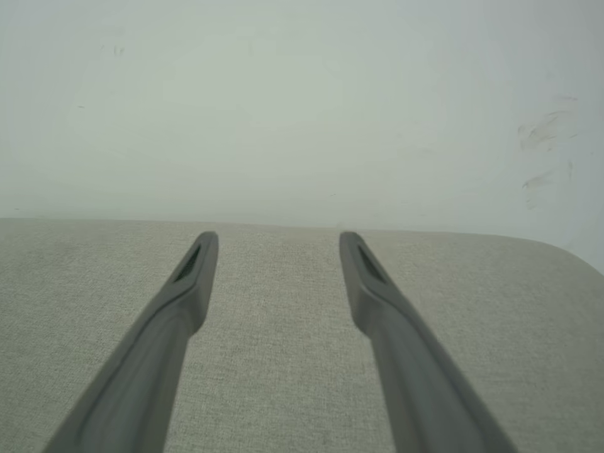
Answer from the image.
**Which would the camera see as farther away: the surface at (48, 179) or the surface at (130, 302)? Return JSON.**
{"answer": "surface at (48, 179)"}

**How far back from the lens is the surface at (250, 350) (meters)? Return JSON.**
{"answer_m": 0.258}

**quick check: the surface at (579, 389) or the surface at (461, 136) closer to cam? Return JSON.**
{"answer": "surface at (579, 389)"}

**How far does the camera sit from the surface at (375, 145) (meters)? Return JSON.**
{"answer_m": 0.566}

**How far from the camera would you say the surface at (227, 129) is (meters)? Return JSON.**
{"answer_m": 0.558}

